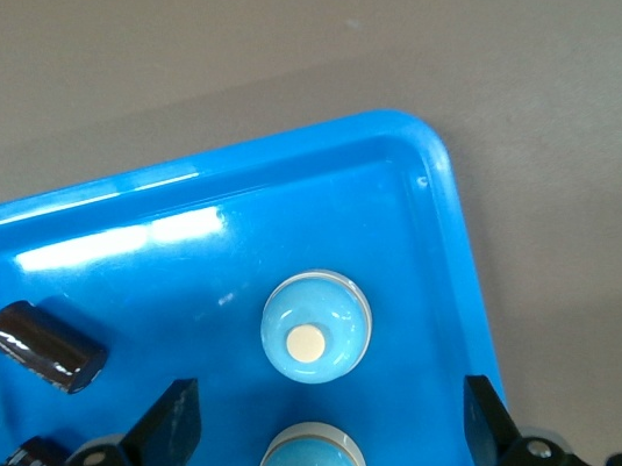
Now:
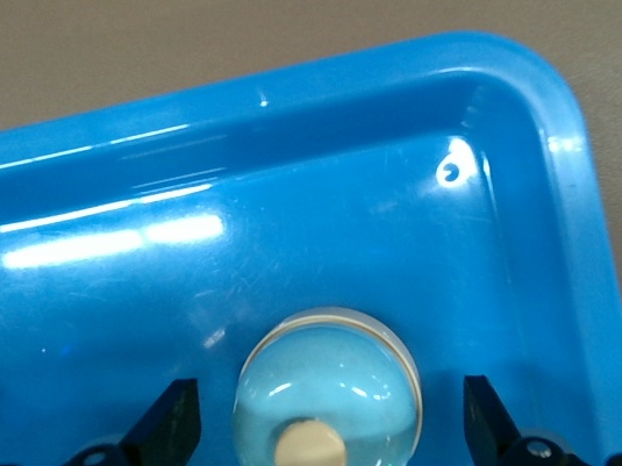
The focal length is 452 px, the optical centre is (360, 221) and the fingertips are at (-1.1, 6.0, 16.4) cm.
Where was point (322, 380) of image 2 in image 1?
[312, 306]
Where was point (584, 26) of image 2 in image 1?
[461, 94]
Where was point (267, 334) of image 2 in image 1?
[277, 286]
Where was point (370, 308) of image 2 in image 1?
[338, 269]
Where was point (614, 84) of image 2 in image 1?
[480, 129]
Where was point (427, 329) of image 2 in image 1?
[374, 282]
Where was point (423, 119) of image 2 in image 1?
[365, 157]
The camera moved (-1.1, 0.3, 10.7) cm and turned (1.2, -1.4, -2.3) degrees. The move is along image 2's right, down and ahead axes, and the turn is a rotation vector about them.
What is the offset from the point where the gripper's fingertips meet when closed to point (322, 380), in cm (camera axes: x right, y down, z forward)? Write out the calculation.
Match in image 1: (312, 306)
Lens distortion: small
Without the rotation = (312, 306) rotated by (-1.2, 1.4, 2.3) degrees = (319, 314)
Parallax in y = 314 - 380 = -66 px
Pixels from centre = 314 - 221 = 93 px
Depth = (focal length · move down - pixels from centre · move ahead) / parallax = (452 · 0.3 - 93 · 10.7) / (-66) = (135.6 - 995.1) / (-66) = -859.5 / (-66) = 13.0 cm
Right of the camera = (x - centre x) · depth / focal length = (322 - 360) · 13.0 / 452 = -1.1 cm
Down from the camera = (y - centre y) · depth / focal length = (380 - 221) · 13.0 / 452 = 4.6 cm
Offset = (right, down, depth) - fingertips = (-1.1, 4.6, 13.0) - (-1.1, 6.0, 16.4) = (0.0, -1.4, -3.4) cm
Between the fingers? maybe
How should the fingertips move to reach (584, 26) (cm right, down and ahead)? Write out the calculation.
Match in image 1: (461, 94)
Lens distortion: small
Without the rotation = (461, 94) rotated by (-1.2, 1.4, 2.3) degrees = (477, 108)
Parallax in x = 477 - 584 = -107 px
Pixels from centre = 477 - 360 = 117 px
Depth = (focal length · move right - pixels from centre · move ahead) / parallax = (452 · (-1.1) - 117 · 10.7) / (-107) = (-497.2 - 1251.9) / (-107) = -1749.1 / (-107) = 16.3 cm
Right of the camera = (x - centre x) · depth / focal length = (584 - 360) · 16.3 / 452 = 8.1 cm
Down from the camera = (y - centre y) · depth / focal length = (26 - 221) · 16.3 / 452 = -7.0 cm
Offset = (right, down, depth) - fingertips = (8.1, -7.0, 16.3) - (-1.1, 6.0, 16.4) = (9.2, -13.0, -0.1) cm
Between the fingers? no
